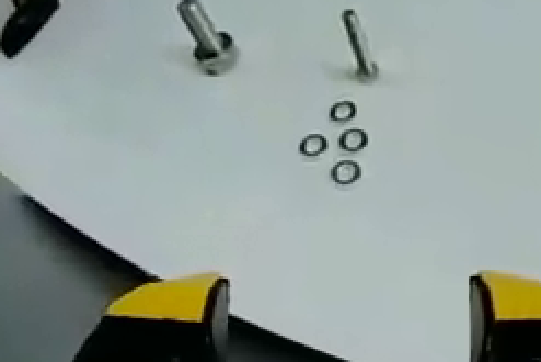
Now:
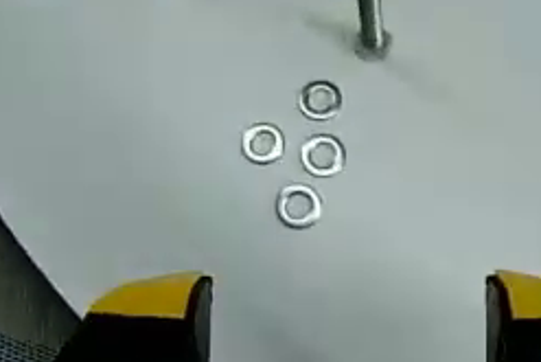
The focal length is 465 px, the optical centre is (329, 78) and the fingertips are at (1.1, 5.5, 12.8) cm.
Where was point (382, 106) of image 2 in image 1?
[389, 108]
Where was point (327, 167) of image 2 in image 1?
[359, 147]
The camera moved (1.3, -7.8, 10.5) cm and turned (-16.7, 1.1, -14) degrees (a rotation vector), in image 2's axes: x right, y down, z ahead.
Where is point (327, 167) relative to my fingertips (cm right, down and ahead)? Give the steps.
In image 1: (359, 147)
Lens distortion: small
With the camera's turn undone = (359, 147) rotated by (16.7, -1.1, 14) degrees = (349, 16)
Parallax in y = 16 − 167 = -151 px
Pixels from centre = 16 − 78 = -62 px
Depth = (focal length × move down − pixels from centre × move ahead) ÷ parallax = (465 × (-7.8) − (-62) × 10.5) ÷ (-151) = (-3627 − (-651)) ÷ (-151) = -2976 ÷ (-151) = 19.7 cm
Right of the camera = (x − centre x) × depth ÷ focal length = (327 − 329) × 19.7 ÷ 465 = -0.1 cm
Down from the camera = (y − centre y) × depth ÷ focal length = (167 − 78) × 19.7 ÷ 465 = 3.8 cm
Offset = (right, down, depth) − fingertips = (-0.1, 3.8, 19.7) − (1.1, 5.5, 12.8) = (-1.2, -1.7, 6.9) cm
If I closed now, would that point be between the fingertips? no
